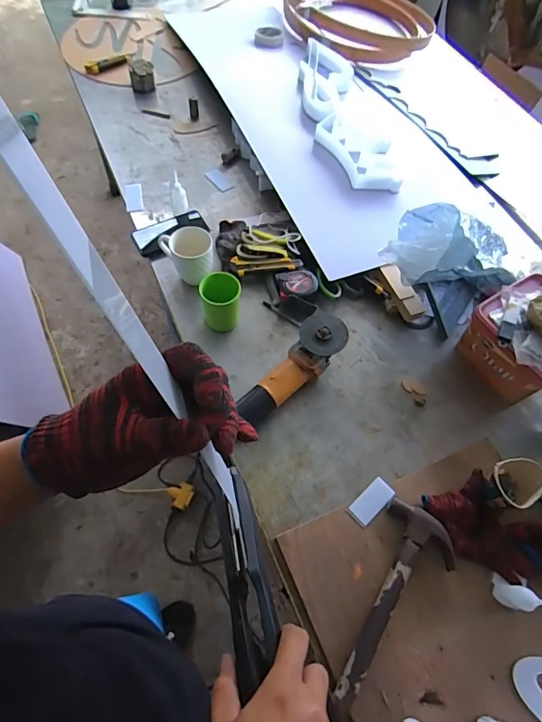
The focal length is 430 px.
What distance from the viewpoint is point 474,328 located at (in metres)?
0.801

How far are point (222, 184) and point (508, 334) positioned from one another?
73.7 cm

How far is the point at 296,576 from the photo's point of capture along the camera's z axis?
655 mm

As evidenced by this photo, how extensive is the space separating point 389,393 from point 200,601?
913 mm

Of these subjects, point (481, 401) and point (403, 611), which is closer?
point (403, 611)

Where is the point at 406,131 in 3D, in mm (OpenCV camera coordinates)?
(348, -591, 1108)

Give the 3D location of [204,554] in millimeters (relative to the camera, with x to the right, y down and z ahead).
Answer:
(-207, 606, 1347)

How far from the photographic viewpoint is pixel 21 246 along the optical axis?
1.814m

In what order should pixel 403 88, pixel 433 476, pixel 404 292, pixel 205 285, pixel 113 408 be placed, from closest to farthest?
pixel 113 408
pixel 433 476
pixel 205 285
pixel 404 292
pixel 403 88

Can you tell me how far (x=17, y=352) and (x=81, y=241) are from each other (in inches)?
62.02

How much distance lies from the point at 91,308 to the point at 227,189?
908mm

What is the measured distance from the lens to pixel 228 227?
3.188 feet

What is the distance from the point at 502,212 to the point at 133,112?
3.264ft

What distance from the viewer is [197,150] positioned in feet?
3.718

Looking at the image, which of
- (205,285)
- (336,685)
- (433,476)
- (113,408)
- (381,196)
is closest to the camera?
(113,408)

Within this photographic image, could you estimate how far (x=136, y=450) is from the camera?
273mm

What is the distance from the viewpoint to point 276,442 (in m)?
0.772

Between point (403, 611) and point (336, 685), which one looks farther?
point (403, 611)

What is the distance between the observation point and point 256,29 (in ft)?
4.442

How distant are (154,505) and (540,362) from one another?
1.147m

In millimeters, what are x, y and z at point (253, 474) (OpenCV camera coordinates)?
(-30, 196, 745)

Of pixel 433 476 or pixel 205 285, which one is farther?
pixel 205 285

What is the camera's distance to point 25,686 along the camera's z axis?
28.1 centimetres
